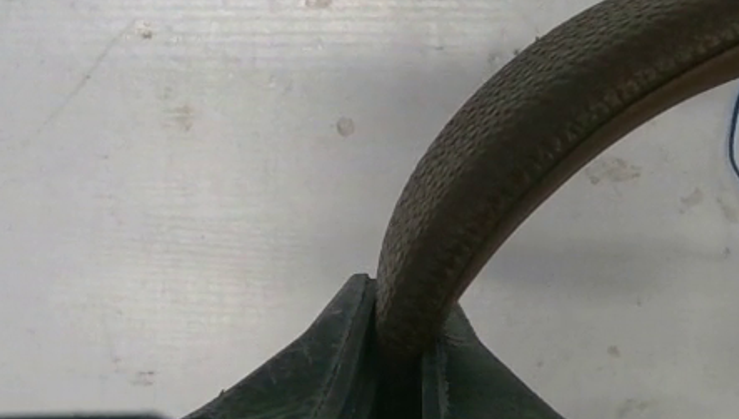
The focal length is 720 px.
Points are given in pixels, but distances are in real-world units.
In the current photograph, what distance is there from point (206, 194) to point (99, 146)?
0.042 meters

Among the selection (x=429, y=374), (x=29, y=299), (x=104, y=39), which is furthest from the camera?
(x=29, y=299)

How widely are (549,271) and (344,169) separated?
0.089 metres

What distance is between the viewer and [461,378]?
0.296 feet

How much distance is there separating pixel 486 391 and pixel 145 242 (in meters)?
0.217

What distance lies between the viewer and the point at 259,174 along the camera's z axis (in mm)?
272

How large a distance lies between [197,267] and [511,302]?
0.399ft

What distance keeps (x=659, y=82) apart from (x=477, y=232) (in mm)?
31

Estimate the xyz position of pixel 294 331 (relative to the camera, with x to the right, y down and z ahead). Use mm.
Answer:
(-29, 48, 286)

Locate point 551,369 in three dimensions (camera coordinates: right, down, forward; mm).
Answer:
(74, 65, 287)

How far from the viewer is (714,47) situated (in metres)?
0.089

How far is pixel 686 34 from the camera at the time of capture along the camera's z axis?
0.090 meters

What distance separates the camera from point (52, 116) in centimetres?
27.0

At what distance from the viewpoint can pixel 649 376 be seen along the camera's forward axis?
28.7 centimetres

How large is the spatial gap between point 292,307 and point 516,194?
0.199 meters

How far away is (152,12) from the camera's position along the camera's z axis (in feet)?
0.855

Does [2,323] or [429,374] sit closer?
[429,374]

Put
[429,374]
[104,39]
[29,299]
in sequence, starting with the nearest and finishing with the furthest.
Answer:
[429,374], [104,39], [29,299]

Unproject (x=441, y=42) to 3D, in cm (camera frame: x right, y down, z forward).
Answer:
(2.6, -6.0, 26.0)

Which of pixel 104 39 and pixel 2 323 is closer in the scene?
pixel 104 39

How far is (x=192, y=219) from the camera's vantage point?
0.277 meters

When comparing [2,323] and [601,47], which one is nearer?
[601,47]

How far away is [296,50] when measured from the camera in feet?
0.860
